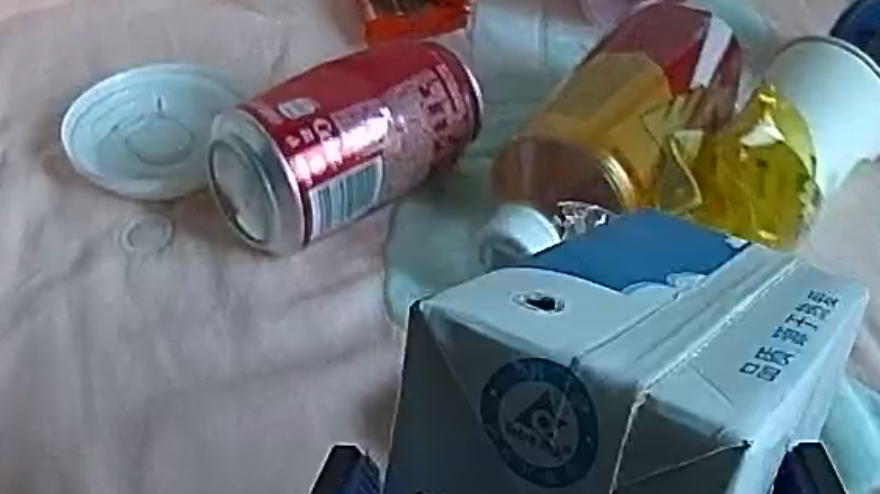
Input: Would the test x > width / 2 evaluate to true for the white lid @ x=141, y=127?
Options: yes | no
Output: no
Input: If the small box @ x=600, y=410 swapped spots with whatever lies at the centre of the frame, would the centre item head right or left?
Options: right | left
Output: right
